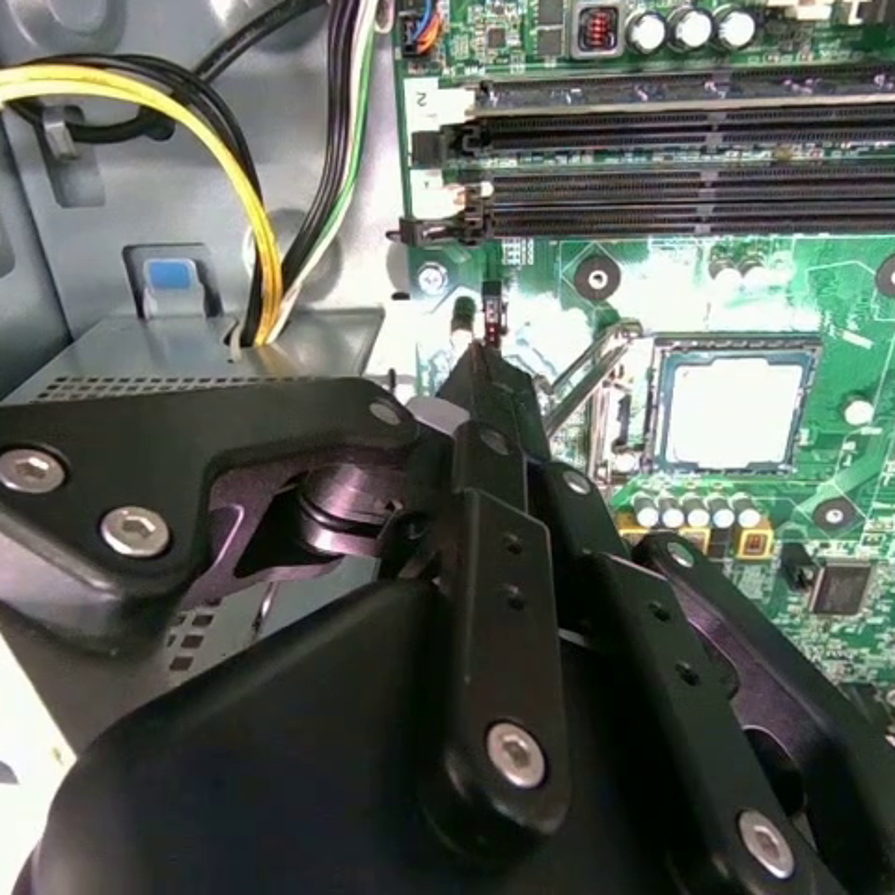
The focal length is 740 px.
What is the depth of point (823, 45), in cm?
15.9
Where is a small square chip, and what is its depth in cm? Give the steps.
Location: (841, 582)
Edges: (815, 585), (867, 591)
Apparent size = √((867 − 815)² + (591 − 585)²) = 52 px
Physical size ≈ 1.6 cm
Depth = focal length × physical size / apparent size = 740 × 1.6 / 52 = 22.8 cm
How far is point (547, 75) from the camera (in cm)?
16.8
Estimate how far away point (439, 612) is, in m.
0.085
